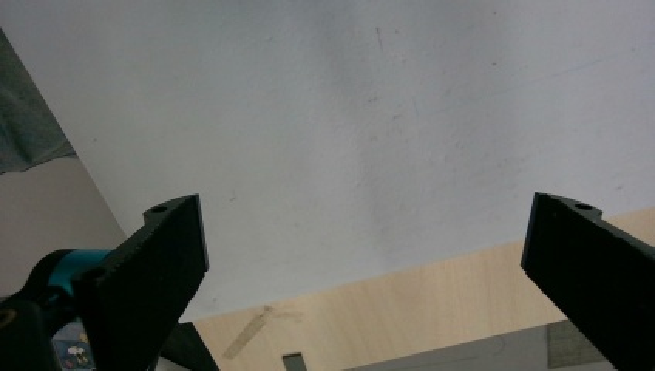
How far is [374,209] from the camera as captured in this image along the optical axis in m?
0.26

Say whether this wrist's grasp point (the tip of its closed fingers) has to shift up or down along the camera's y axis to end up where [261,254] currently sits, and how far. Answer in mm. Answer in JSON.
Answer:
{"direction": "down", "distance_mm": 51}

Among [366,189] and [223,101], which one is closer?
[223,101]

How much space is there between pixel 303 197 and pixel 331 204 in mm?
22

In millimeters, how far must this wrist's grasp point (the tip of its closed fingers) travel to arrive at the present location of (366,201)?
150

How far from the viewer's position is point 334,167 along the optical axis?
25.2 centimetres

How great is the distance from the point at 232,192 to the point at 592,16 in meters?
0.27

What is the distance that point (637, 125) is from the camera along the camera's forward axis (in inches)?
9.35

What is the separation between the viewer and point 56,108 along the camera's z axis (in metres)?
0.24

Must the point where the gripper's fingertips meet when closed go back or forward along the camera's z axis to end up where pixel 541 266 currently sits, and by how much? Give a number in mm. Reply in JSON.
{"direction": "back", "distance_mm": 19}

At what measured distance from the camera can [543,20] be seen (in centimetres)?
21.7

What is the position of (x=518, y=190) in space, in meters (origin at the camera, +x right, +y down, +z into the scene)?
(0.146, 0.005, 0.256)

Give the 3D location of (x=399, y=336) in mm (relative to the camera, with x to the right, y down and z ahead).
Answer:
(70, 147, 324)

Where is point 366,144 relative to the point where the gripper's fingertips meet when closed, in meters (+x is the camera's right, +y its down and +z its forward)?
(0.020, -0.036, 0.133)

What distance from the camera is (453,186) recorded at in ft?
0.84

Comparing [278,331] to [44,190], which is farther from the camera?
[44,190]

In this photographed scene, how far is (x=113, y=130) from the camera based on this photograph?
0.805 feet

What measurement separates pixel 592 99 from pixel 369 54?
0.521ft

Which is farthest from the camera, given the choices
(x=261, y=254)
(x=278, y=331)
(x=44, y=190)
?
(x=44, y=190)

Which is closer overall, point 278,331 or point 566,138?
point 566,138

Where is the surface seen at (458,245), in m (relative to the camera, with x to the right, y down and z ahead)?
(0.106, 0.049, 0.272)

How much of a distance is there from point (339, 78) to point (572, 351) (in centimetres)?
132.5

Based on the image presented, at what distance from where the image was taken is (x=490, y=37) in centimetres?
22.1

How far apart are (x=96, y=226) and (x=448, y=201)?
3.374ft

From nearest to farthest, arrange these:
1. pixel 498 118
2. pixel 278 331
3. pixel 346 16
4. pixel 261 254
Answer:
pixel 346 16, pixel 498 118, pixel 261 254, pixel 278 331

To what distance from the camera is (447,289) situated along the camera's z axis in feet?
0.99

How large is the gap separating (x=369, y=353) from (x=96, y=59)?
34.0 cm
